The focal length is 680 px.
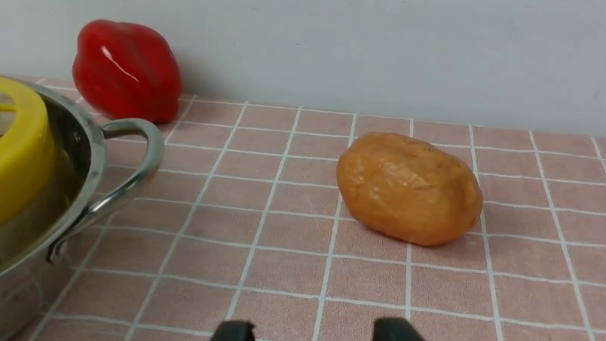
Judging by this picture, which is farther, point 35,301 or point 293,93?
point 293,93

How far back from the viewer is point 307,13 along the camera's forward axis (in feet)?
1.851

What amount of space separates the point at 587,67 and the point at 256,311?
0.341 m

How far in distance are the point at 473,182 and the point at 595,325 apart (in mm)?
102

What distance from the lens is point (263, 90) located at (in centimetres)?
61.2

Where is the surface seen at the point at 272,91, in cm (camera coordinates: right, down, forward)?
(-2.7, -7.0, 61.1)

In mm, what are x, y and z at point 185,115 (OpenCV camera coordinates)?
(-102, -47, 590)

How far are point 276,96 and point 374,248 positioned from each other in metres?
0.230

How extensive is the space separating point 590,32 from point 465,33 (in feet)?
0.303

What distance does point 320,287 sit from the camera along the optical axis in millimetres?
390

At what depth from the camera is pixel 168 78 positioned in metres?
0.548

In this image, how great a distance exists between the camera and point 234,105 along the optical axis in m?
0.609

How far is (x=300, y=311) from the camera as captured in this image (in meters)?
0.373

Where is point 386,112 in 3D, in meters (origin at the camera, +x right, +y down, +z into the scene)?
(0.073, -0.051, 0.600)

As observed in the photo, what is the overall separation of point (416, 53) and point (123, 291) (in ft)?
1.026

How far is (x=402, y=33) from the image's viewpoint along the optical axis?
0.559 m

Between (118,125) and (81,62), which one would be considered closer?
(118,125)

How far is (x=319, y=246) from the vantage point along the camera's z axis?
1.397ft

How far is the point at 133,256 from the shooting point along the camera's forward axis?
41.4 centimetres

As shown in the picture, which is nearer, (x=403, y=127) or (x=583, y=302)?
(x=583, y=302)
